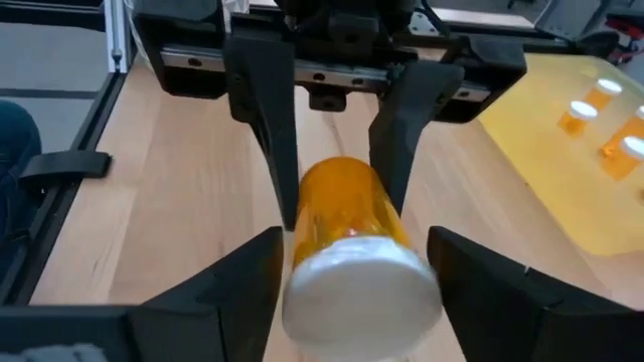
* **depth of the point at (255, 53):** 13.6 cm
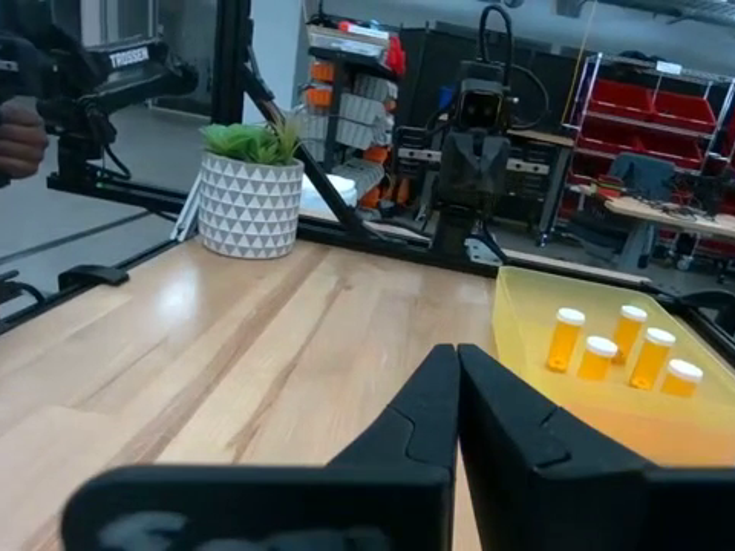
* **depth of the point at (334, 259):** 71.6 cm
